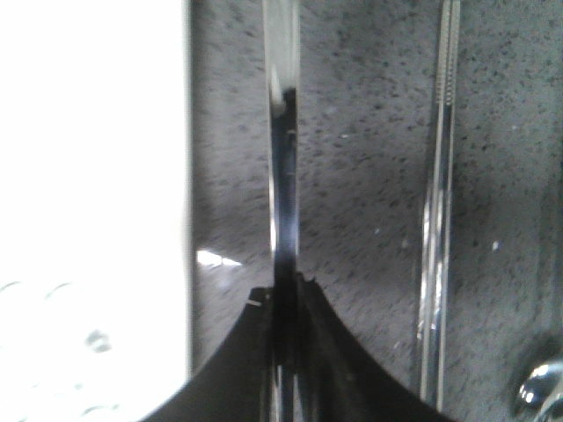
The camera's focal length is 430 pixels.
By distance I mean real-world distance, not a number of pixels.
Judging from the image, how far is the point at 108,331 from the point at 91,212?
Approximately 0.053 m.
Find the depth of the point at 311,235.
Approximately 0.187 m.
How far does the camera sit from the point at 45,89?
Approximately 0.174 m.
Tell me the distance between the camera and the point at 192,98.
Approximately 0.178 m.
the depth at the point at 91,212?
Approximately 0.182 m.
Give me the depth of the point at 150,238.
Approximately 0.184 m.
